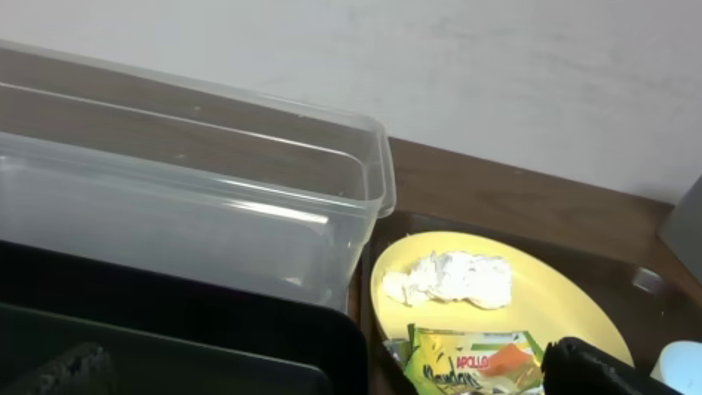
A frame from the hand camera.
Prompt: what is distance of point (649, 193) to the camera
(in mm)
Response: 640 mm.

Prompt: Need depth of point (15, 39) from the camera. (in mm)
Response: 567 mm.

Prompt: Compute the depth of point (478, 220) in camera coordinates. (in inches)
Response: 19.3 in.

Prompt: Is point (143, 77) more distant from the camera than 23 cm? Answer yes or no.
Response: Yes.

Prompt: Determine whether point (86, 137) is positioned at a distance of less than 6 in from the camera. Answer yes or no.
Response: No.

